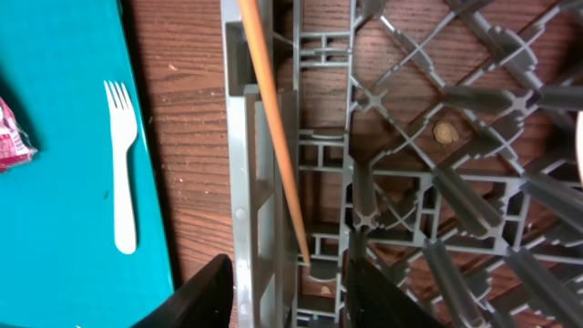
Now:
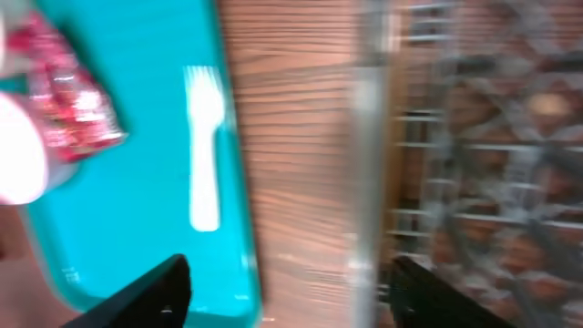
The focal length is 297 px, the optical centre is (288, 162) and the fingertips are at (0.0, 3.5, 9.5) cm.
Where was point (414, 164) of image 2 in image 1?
[330, 187]
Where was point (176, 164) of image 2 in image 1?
[92, 184]
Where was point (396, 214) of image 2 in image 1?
[314, 238]
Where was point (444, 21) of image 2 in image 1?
[340, 50]
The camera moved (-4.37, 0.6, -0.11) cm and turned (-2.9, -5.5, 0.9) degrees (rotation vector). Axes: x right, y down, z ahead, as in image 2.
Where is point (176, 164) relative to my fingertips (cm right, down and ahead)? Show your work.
Same point in image 1: (92, 184)
Lens distortion: small
Corrected for the turn = (92, 184) rotated by (2.9, 5.5, -0.9) degrees = (131, 171)
Disparity in x = 131 - 176 = -45 px
Pixels from centre = 131 - 288 = -157 px
Depth = (focal length * move right - pixels from centre * move ahead) / disparity = (297 * (-4.37) - (-157) * (-0.11)) / (-45) = (-1297.89 - 17.27) / (-45) = -1315.16 / (-45) = 29.2 cm
Right of the camera ~ -11.2 cm
Down from the camera ~ 0.2 cm
Offset = (right, down, depth) - fingertips = (-11.2, 0.2, 29.2) - (0.0, 3.5, 9.5) = (-11.2, -3.3, 19.7) cm
Between the fingers? no
